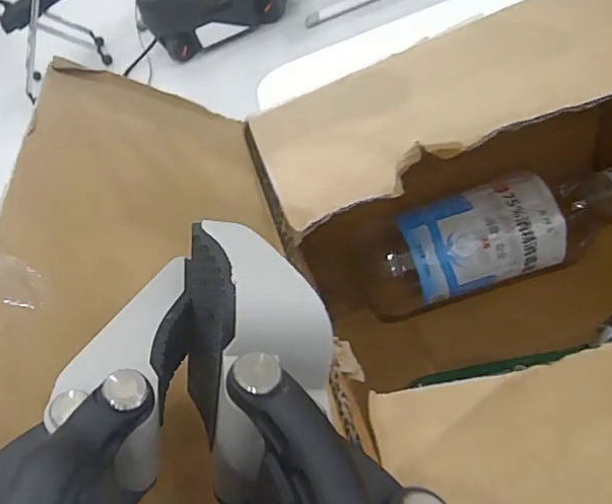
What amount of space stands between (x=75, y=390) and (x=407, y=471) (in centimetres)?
13.1

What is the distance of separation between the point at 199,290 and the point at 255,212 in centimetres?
12.5

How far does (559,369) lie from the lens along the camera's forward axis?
0.648 ft

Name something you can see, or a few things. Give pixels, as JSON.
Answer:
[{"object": "clear bottle", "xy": [491, 234]}]

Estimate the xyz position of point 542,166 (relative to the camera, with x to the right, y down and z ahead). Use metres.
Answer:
(0.148, -0.054, 0.345)

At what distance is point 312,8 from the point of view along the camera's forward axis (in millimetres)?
2230

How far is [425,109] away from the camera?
24.6cm

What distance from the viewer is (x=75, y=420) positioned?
72 mm

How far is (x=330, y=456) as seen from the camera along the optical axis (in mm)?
74

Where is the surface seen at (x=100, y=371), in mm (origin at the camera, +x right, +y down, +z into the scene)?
(-39, 23, 86)

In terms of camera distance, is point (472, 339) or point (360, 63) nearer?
point (472, 339)

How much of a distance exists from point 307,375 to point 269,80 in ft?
2.019

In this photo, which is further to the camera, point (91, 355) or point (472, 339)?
point (472, 339)

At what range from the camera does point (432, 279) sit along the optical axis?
1.090 feet

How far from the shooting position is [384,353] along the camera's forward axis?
0.353m

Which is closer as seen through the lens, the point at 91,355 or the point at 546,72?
the point at 91,355

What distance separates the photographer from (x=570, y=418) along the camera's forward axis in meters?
0.179

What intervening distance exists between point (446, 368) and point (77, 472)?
29.6 cm
